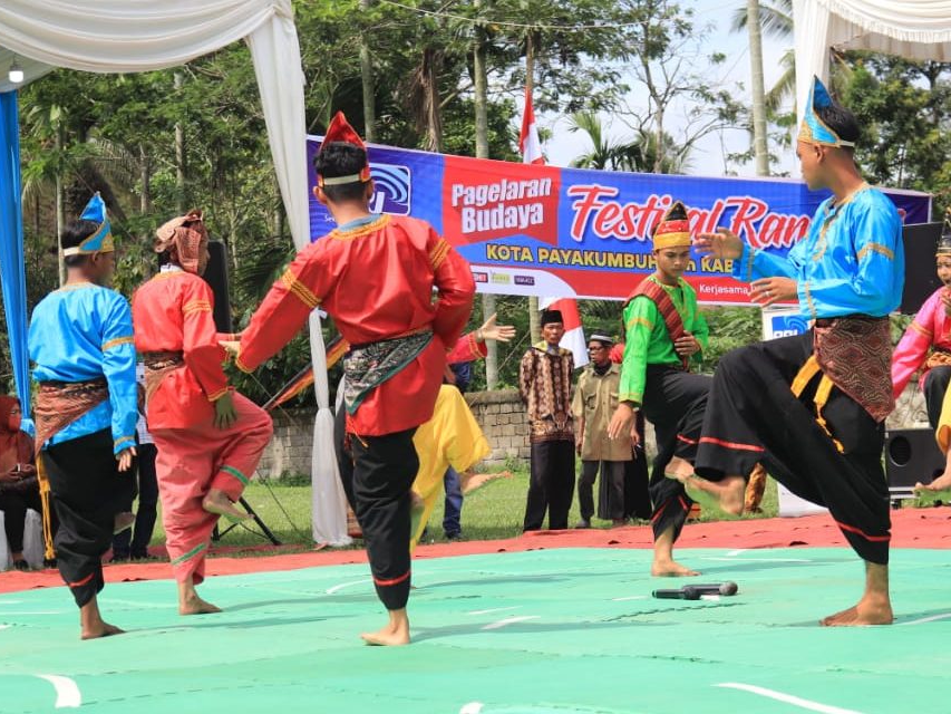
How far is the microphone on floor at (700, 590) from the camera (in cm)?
679.7
